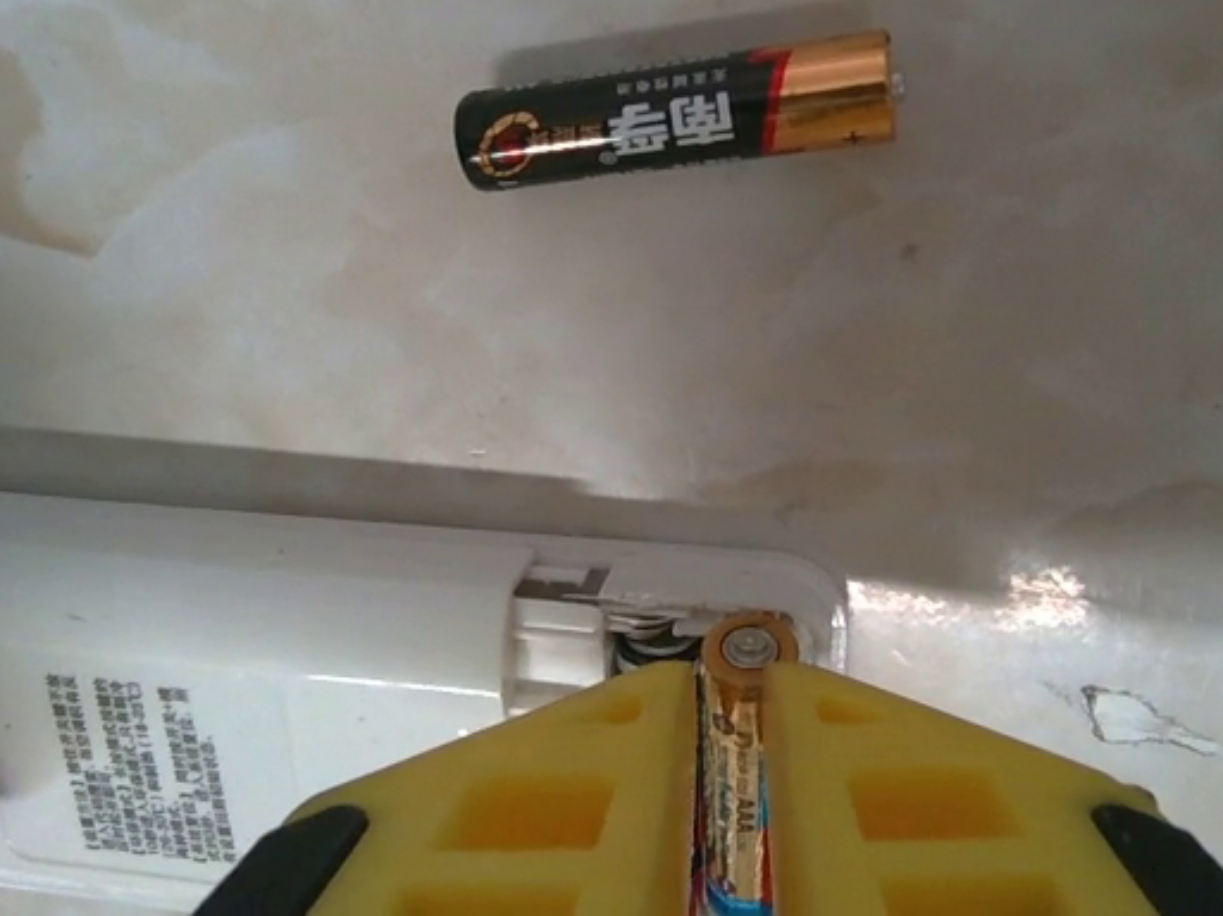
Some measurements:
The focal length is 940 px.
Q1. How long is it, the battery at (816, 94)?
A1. Approximately 43 mm.

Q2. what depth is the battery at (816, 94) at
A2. Approximately 85 mm.

